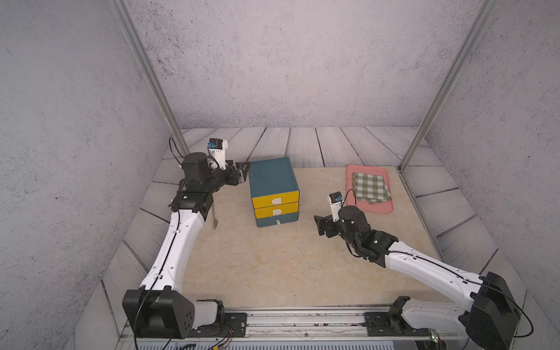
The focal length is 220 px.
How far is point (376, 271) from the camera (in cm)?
86.9
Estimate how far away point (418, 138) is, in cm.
109.2
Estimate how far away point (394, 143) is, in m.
1.160
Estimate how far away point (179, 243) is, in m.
0.463
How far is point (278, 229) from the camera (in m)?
0.982
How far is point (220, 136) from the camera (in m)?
1.122
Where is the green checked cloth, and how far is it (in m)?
(369, 187), 1.127 m
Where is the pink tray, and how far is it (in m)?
(367, 185), 1.139 m
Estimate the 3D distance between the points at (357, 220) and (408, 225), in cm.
57.5
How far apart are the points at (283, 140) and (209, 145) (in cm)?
57.0
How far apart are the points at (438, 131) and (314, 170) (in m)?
0.601
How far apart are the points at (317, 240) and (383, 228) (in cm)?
31.2
